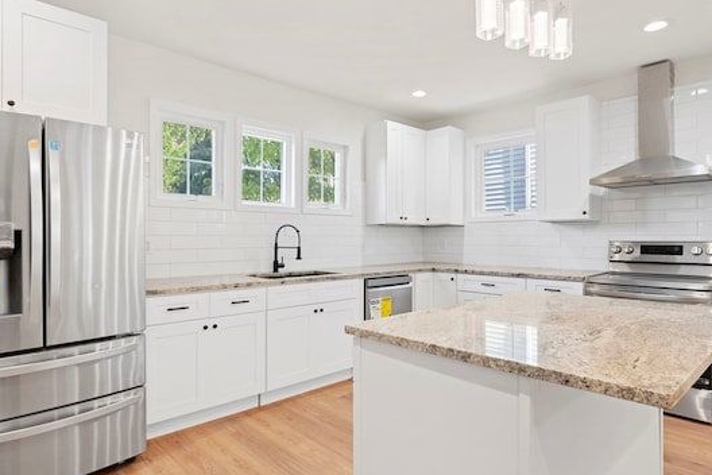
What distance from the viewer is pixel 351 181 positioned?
4561 millimetres

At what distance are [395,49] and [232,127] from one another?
4.71ft

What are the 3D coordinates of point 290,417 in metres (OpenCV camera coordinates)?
(-0.45, 1.23, 2.94)

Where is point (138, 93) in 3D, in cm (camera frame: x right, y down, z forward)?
(-155, -102, 317)

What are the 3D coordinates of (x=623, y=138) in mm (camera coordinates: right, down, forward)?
(2313, -851, 3834)

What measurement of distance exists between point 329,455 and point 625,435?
58.6 inches

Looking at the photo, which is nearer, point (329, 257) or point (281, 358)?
point (281, 358)

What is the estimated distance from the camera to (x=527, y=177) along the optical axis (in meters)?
4.55

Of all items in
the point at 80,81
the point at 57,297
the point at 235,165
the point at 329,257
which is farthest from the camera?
the point at 329,257

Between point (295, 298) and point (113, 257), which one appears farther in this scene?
point (295, 298)

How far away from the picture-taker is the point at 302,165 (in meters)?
4.11

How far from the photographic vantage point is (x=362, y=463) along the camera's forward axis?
152cm

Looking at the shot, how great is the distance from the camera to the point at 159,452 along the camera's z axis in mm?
2458

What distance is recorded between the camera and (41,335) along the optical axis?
79.9 inches

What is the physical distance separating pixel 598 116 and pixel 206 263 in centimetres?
356

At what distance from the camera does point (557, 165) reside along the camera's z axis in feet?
12.8

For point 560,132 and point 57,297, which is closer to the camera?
point 57,297

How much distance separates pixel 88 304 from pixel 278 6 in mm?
1981

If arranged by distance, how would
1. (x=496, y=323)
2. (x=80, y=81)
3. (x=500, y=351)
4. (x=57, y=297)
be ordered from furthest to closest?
(x=80, y=81) > (x=57, y=297) > (x=496, y=323) > (x=500, y=351)

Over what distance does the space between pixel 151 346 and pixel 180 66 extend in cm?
209

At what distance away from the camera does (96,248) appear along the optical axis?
7.25ft

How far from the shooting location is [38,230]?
2029 mm

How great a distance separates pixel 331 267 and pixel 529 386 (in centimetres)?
328
